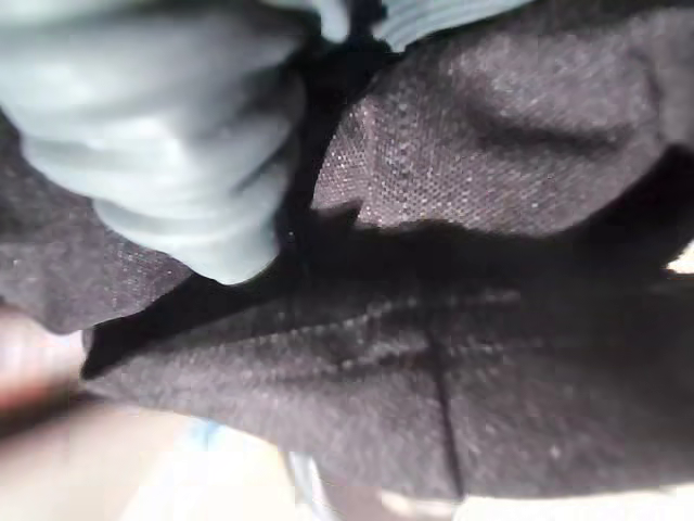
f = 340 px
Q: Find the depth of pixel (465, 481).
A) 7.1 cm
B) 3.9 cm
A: A) 7.1 cm
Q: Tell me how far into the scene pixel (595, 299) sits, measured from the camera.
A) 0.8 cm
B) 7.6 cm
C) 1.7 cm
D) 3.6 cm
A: B) 7.6 cm
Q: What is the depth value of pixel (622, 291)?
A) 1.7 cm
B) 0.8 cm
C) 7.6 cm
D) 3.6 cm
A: C) 7.6 cm
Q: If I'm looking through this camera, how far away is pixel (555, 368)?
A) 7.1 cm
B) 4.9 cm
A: A) 7.1 cm
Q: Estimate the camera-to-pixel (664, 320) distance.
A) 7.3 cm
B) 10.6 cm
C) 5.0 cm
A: A) 7.3 cm
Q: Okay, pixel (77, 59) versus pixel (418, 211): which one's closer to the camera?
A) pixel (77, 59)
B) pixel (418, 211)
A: A) pixel (77, 59)
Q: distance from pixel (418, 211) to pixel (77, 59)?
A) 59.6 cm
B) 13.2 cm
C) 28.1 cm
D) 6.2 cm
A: D) 6.2 cm
